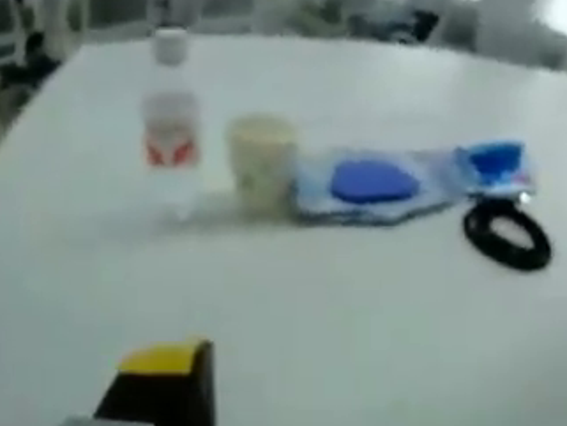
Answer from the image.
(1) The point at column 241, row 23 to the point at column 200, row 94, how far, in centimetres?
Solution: 185.1 centimeters
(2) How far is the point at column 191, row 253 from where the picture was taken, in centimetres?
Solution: 33.0 centimeters
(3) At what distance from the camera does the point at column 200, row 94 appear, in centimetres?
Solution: 61.6 centimeters
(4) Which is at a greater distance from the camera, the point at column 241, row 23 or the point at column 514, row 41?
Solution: the point at column 241, row 23
